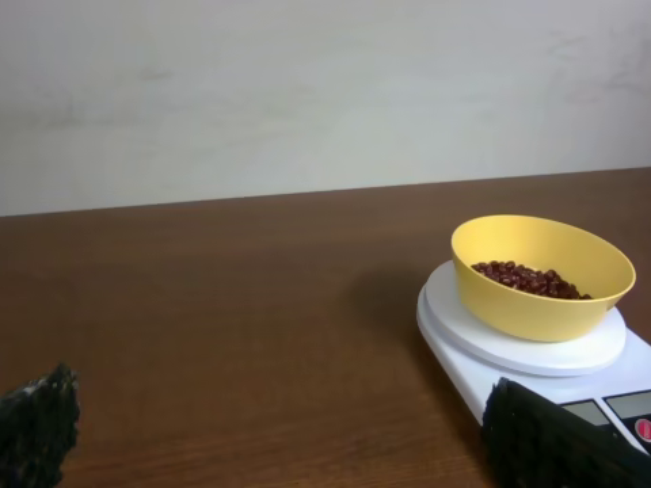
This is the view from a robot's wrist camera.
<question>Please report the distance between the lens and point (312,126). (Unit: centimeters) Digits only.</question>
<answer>59.9</answer>
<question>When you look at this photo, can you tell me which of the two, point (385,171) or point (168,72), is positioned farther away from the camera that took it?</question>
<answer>point (385,171)</answer>
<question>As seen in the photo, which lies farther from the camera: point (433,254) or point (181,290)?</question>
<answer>point (433,254)</answer>
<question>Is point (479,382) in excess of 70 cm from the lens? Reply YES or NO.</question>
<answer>NO.</answer>
